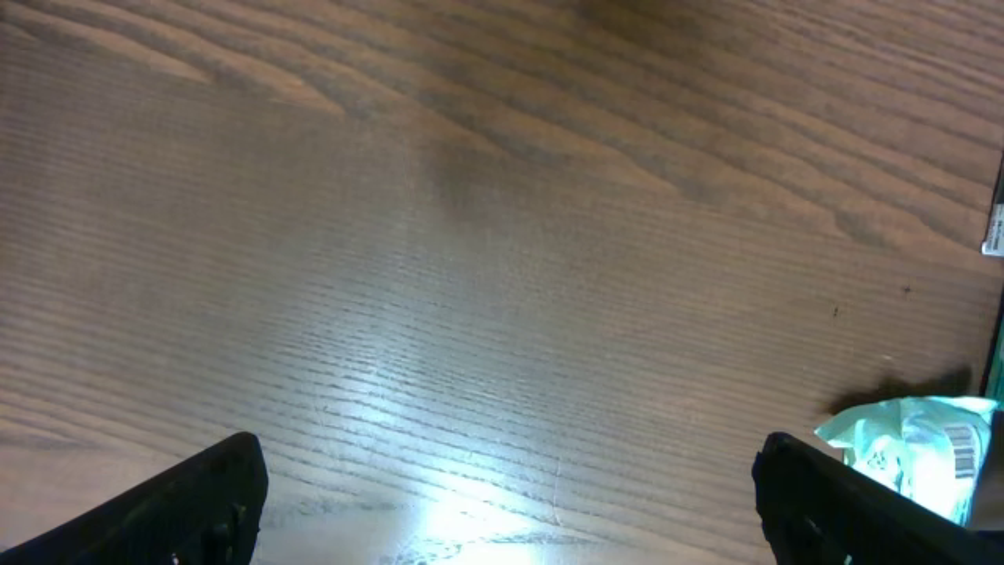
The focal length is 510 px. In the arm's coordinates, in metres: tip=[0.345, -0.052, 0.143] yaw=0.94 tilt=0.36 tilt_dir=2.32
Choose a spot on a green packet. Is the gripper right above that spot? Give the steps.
Green packet: pixel (912, 440)
Where the gripper would land: (481, 320)
Error right in the picture: about 0.202 m
Error up in the picture: about -0.051 m
Picture right, in the arm's axes = (cos(yaw), sin(yaw)) = (cos(0.94), sin(0.94)) = (0.590, 0.808)
Picture up, in the arm's axes = (-sin(yaw), cos(yaw)) = (-0.808, 0.590)
Move = error right * picture right + error up * picture up = 0.202 * (0.590, 0.808) + (-0.051) * (-0.808, 0.590) = (0.160, 0.133) m
Target = tip + move = (0.345, -0.052) + (0.160, 0.133) = (0.505, 0.081) m
Length of the move = sqrt(0.160^2 + 0.133^2) = 0.208 m
Lined up (within 0.02 m)? 0.208 >= 0.02, so no
